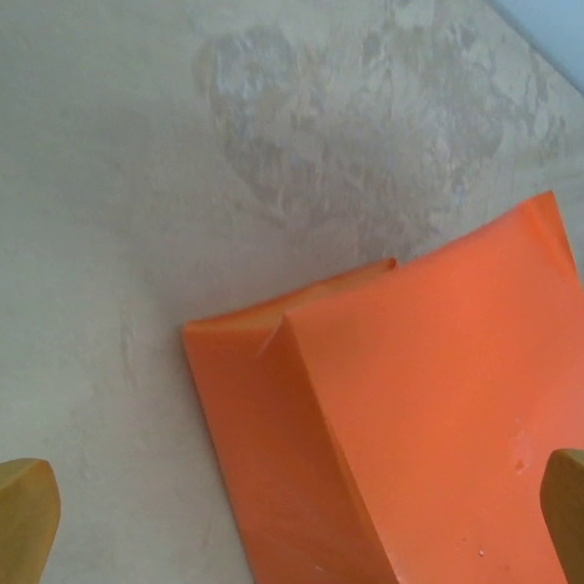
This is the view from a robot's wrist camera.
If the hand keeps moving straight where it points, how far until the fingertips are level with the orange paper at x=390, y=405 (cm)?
Approx. 2.5 cm.

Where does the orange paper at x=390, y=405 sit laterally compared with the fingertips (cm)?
2.3 cm to the right to line up with the orange paper at x=390, y=405.

